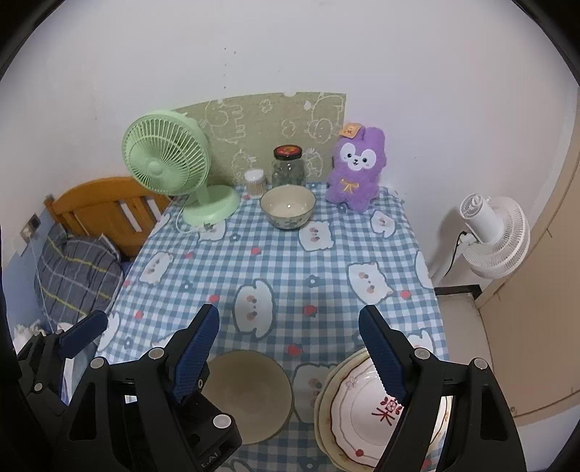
Question: If you're looking at the fan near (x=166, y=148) in the image and want to look at the jar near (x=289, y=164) next, which way do you shift your gaze, right or left?
Answer: Right.

Question: Would it be false to say the jar is to the left of the fan from the camera's view?
Answer: Yes.

Question: Does reaching the jar with the camera take a longer move than reaching the fan?
Answer: Yes.

